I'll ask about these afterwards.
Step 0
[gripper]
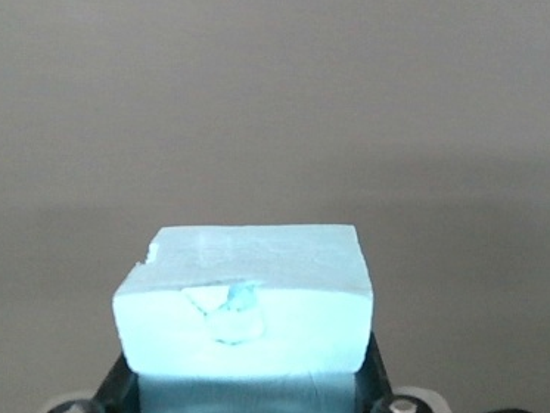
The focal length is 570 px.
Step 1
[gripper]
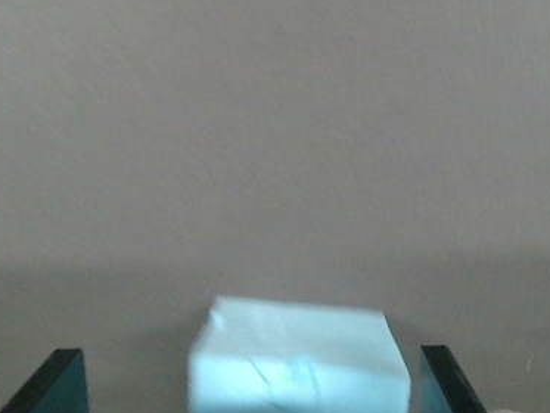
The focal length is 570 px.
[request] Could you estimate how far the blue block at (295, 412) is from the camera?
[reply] approx. 17.0cm
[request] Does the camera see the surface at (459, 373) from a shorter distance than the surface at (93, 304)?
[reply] yes
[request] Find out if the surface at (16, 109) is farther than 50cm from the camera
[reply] no
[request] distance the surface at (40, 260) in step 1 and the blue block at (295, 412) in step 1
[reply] approx. 11.2cm
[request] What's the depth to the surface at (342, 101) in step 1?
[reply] approx. 20.4cm
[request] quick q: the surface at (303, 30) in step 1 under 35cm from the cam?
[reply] yes
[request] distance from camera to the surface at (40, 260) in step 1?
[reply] approx. 21.7cm
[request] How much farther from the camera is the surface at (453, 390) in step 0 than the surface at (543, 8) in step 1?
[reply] 28.2cm
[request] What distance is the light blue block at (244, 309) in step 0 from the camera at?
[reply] approx. 12.9cm
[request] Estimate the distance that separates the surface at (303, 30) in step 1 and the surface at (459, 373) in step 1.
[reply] approx. 12.7cm
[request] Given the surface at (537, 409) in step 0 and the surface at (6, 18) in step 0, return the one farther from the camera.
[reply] the surface at (537, 409) in step 0
